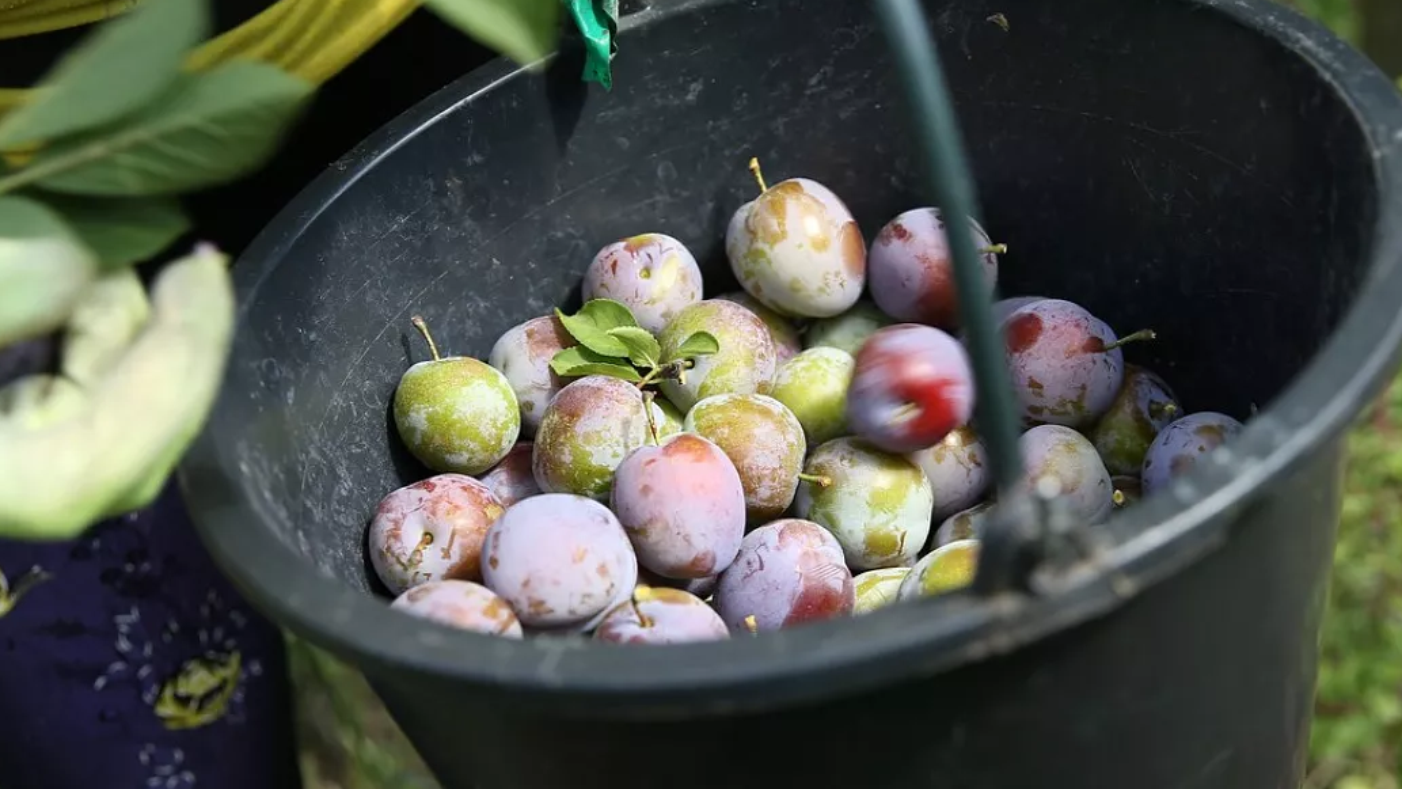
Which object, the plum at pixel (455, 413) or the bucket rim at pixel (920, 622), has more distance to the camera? The plum is further away.
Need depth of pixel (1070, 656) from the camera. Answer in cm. That's 55.6 cm.
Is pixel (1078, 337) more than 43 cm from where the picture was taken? Yes.
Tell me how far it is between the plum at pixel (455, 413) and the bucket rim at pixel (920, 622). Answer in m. Approximately 0.218 m.
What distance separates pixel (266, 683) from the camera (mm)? About 868 mm.
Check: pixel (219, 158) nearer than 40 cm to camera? No.
